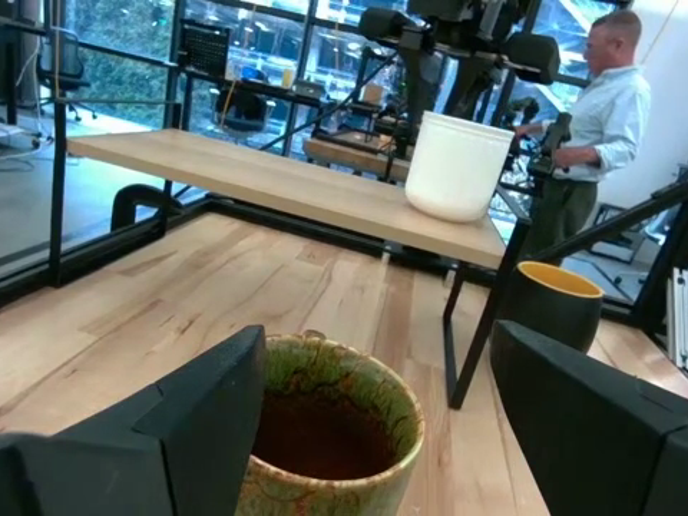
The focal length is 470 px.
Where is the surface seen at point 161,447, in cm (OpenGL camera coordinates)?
(-2.3, -2.4, -5.7)

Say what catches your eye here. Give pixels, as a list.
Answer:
- person (595,106)

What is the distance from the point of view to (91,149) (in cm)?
40.1

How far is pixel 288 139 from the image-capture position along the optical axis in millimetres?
3348

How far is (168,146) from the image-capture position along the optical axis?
1.554ft

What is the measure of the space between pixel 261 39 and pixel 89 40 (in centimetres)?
136.8

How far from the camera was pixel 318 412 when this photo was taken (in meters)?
0.252

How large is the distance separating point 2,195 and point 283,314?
300.2 cm

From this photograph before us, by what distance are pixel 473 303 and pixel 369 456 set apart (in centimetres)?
46.9

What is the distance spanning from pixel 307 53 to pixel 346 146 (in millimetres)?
1936

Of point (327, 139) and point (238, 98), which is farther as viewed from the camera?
point (238, 98)

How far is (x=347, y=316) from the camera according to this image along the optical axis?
0.538 metres

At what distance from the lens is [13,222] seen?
241.5cm

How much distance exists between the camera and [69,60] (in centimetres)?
355.7

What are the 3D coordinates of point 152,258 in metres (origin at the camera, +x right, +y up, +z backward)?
(-0.234, -0.001, -0.562)

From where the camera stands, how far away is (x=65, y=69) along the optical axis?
11.700 feet

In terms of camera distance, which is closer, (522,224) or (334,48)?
(522,224)

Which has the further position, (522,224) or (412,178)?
(412,178)
